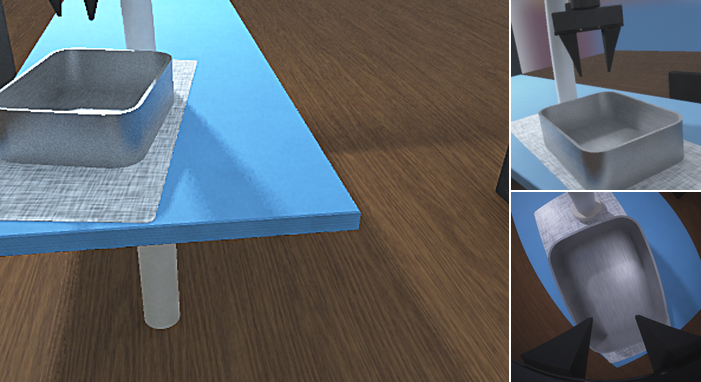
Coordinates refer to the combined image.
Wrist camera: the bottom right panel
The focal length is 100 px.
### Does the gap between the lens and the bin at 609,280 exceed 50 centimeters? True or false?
false

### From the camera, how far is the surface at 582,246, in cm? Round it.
26 centimeters

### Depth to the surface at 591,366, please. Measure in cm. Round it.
113 centimeters

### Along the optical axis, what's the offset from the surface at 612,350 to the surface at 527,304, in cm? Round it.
73 centimeters

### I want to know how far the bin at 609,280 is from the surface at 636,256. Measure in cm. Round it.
10 centimeters

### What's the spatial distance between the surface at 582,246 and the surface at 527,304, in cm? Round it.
116 centimeters

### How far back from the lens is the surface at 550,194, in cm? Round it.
23 centimeters

